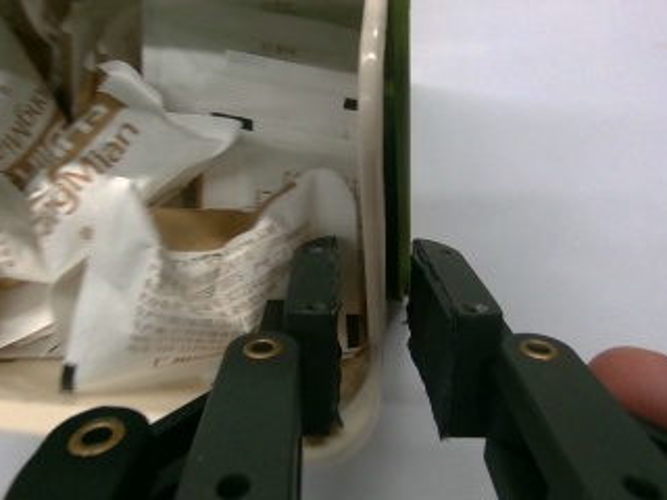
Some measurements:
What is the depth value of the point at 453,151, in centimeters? 19.2 centimeters.
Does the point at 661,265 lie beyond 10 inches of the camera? No
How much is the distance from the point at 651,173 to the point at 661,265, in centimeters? About 4.2 centimeters apart.
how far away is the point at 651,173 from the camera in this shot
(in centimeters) The camera is 17.1 centimeters from the point at 651,173.
